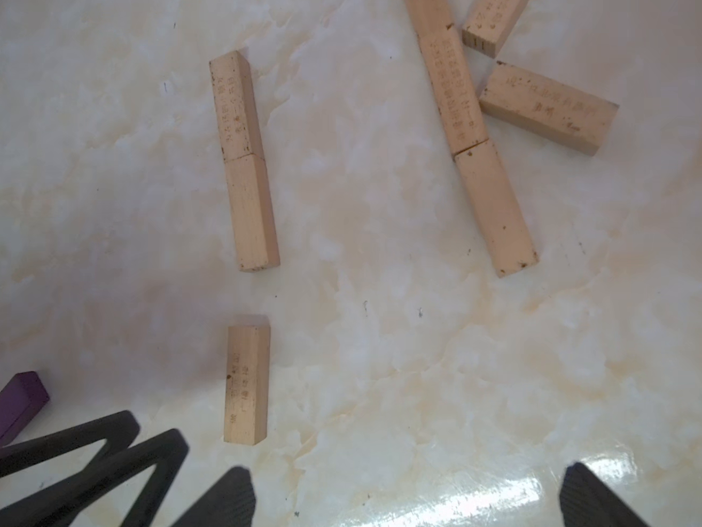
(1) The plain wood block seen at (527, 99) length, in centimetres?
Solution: The estimated length of the plain wood block seen at (527, 99) is 7 centimetres.
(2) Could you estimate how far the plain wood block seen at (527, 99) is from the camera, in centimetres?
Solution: The distance from the camera to the plain wood block seen at (527, 99) is 21 centimetres.
